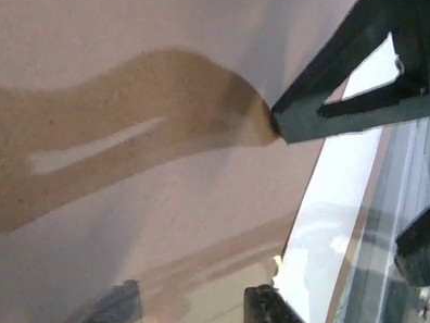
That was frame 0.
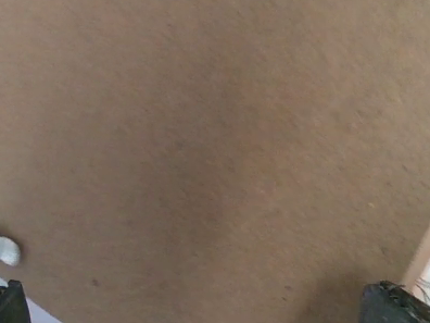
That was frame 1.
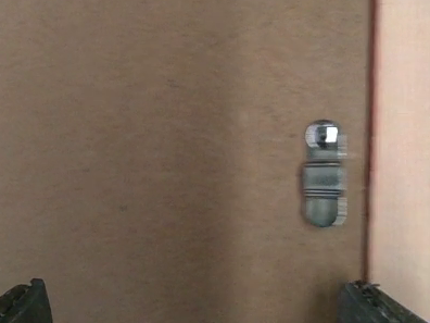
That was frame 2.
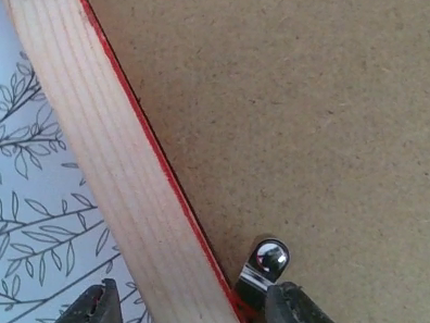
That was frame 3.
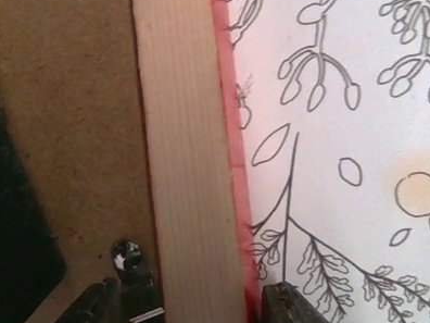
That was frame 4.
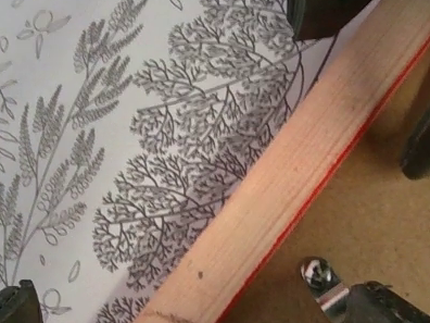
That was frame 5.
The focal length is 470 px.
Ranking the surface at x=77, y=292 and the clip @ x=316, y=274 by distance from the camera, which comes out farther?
I think the surface at x=77, y=292.
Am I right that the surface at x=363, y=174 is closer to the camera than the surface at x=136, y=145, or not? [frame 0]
No
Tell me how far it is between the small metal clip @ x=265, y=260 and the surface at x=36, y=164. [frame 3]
They're about 60 millimetres apart.
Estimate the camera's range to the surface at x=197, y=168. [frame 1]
Looks like 118 millimetres.
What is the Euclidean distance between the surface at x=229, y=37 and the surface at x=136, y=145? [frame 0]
Somewhere around 54 millimetres.
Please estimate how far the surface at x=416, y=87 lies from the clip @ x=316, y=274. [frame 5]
Just about 52 millimetres.
